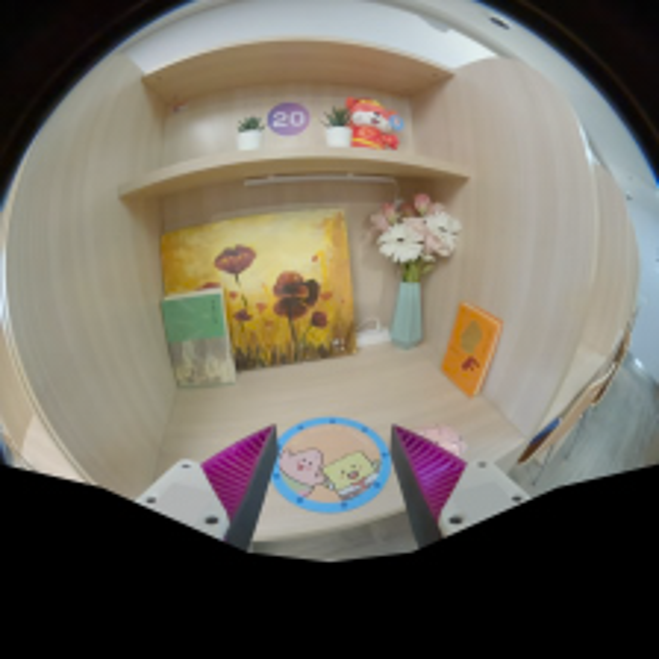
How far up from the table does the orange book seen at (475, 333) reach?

It stands 0.186 metres high.

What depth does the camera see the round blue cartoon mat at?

It's roughly 0.412 metres from the lens.

